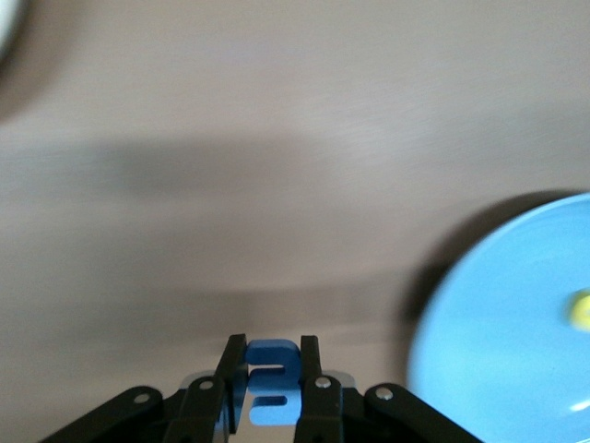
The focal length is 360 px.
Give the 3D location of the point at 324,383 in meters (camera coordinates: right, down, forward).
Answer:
(0.009, 0.052, 0.115)

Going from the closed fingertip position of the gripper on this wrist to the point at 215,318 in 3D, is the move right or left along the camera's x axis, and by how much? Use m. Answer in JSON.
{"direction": "left", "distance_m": 0.039}

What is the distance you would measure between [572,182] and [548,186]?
0.047ft

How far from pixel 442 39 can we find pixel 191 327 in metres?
0.218

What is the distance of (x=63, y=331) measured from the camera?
21.6cm

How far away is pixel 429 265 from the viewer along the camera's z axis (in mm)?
213

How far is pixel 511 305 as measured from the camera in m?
0.215

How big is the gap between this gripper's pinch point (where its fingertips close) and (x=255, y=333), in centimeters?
5.8

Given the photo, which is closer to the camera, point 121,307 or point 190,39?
point 190,39

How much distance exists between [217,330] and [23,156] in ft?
0.482

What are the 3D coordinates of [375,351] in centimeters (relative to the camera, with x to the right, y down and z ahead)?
(4.9, 8.0, 22.3)

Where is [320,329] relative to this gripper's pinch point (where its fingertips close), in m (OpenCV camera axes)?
(0.025, 0.005, 0.056)

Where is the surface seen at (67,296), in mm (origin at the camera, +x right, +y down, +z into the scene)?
(-137, 44, 212)

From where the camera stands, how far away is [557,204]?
18.2cm

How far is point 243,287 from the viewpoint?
0.213 metres

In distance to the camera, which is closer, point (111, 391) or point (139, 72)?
point (139, 72)

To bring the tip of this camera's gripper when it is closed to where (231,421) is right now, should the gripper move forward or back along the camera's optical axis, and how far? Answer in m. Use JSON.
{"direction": "back", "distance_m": 0.039}

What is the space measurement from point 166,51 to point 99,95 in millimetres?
44

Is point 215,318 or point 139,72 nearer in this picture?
point 139,72

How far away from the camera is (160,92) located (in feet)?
0.628

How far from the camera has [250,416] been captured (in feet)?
0.482

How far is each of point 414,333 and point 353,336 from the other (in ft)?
0.125

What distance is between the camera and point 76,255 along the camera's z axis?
207 mm

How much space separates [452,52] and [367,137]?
0.064 meters

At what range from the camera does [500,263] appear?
20.9cm
